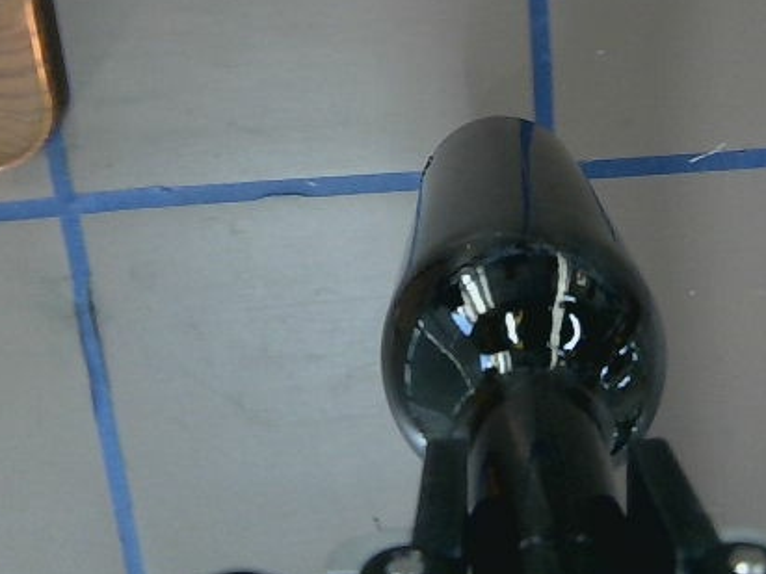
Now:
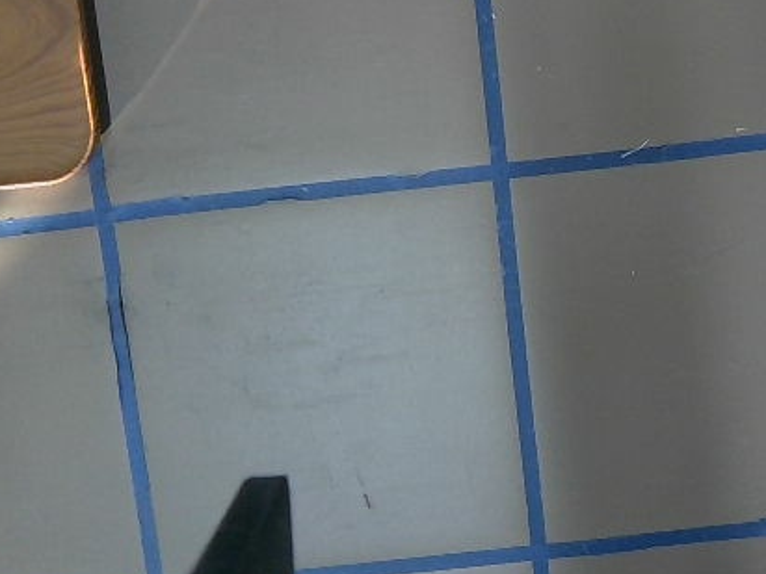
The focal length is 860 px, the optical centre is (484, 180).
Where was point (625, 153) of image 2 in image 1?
[695, 157]
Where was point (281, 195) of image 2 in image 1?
[283, 191]
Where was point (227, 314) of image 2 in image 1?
[218, 324]
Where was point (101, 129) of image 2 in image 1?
[60, 103]
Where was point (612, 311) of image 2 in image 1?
[665, 333]
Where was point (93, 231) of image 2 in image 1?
[55, 223]
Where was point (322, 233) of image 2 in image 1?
[332, 235]
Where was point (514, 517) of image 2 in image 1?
hidden
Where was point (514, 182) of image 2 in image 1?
hidden
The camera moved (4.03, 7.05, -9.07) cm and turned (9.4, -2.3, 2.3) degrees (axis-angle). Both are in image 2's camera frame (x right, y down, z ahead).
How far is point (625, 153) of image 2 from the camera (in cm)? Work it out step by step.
In image 1: (695, 157)
Lens distortion: small
Corrected for the turn = (695, 157) rotated by (-9.4, 2.3, -2.3) degrees = (736, 290)
Parallax in y = 290 - 153 = 137 px
Pixels from centre = 290 - 180 = 110 px
Depth = (focal length × move down - pixels from centre × move ahead) / parallax = (860 × 7.05 - 110 × (-9.07)) / 137 = (6063 - (-997.7)) / 137 = 7060.7 / 137 = 51.5 cm
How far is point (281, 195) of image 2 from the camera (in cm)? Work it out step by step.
In image 1: (283, 191)
Lens distortion: small
Corrected for the turn = (283, 191) rotated by (-9.4, 2.3, -2.3) degrees = (320, 340)
Parallax in y = 340 - 195 = 145 px
Pixels from centre = 340 - 180 = 160 px
Depth = (focal length × move down - pixels from centre × move ahead) / parallax = (860 × 7.05 - 160 × (-9.07)) / 145 = (6063 - (-1451.2)) / 145 = 7514.2 / 145 = 51.8 cm
